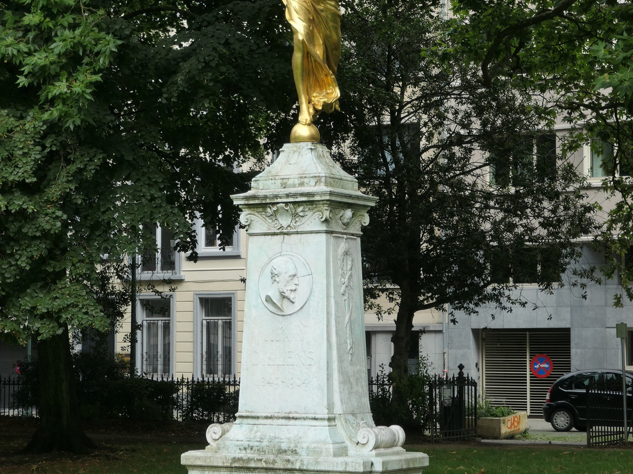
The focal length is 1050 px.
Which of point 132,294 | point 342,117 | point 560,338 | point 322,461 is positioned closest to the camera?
point 322,461

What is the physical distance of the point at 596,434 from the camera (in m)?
23.2

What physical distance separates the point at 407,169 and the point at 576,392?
856cm

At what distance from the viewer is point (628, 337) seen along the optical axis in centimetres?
3203

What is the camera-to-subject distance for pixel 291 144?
987cm

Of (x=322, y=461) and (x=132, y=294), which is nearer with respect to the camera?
(x=322, y=461)

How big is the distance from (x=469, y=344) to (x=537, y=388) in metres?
2.55

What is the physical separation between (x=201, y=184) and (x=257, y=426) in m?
9.41

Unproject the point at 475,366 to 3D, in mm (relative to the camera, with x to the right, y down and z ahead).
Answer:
(5067, 4134, 33312)

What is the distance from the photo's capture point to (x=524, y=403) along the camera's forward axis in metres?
33.1

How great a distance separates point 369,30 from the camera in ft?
72.4

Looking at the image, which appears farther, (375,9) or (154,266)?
(154,266)

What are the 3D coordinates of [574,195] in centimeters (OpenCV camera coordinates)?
(557, -89, 2261)

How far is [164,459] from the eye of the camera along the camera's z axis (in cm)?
1764

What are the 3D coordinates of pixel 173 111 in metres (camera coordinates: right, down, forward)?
(-2.39, -2.09, 17.44)

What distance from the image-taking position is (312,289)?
30.5ft

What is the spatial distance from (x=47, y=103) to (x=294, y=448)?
7.24 metres

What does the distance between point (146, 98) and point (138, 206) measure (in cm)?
237

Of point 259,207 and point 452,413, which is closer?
point 259,207

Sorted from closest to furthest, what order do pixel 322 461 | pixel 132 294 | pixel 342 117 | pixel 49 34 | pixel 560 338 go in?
pixel 322 461
pixel 49 34
pixel 342 117
pixel 132 294
pixel 560 338

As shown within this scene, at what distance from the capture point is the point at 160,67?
53.5 ft

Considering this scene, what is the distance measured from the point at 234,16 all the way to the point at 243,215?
8.31m

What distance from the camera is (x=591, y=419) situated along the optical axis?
72.1 feet
